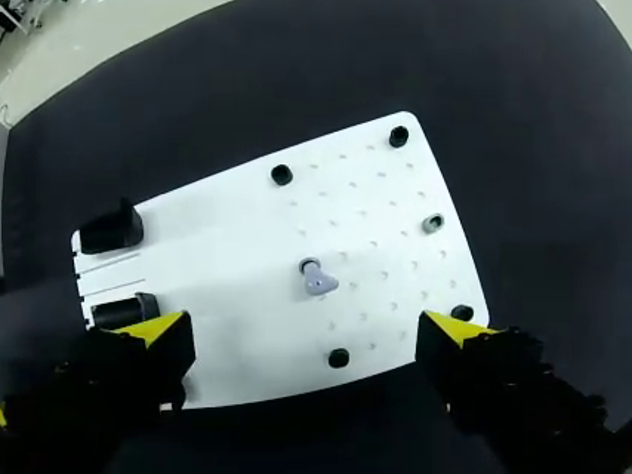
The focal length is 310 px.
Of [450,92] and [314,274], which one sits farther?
[450,92]

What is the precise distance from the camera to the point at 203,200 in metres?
0.207

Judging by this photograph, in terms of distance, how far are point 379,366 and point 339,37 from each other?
24.9 centimetres

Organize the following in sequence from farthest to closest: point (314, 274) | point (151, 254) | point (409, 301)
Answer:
point (151, 254), point (409, 301), point (314, 274)

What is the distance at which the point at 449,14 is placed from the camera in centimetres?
21.4

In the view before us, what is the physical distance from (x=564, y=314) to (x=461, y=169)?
0.463 ft

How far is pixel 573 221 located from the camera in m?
0.184

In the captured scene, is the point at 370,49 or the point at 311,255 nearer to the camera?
the point at 311,255

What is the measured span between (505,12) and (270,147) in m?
0.274

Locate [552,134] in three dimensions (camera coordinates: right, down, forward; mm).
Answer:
(195, -79, 193)

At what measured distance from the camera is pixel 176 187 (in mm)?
216

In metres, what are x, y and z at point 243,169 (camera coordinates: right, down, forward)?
(-0.050, -0.046, 0.207)

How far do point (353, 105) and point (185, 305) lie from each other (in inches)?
7.25

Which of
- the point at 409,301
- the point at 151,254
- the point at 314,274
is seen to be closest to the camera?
the point at 314,274

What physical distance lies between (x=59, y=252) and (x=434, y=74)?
0.366 m

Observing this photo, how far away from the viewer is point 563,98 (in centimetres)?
19.5

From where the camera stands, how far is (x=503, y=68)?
20.3cm

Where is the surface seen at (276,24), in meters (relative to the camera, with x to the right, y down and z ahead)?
(-0.036, -0.186, 0.228)

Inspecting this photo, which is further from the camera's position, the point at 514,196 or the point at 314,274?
the point at 514,196

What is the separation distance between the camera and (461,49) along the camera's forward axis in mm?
209

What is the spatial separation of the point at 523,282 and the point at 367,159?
0.141 m

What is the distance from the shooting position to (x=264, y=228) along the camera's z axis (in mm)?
201

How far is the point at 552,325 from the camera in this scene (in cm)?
17.8
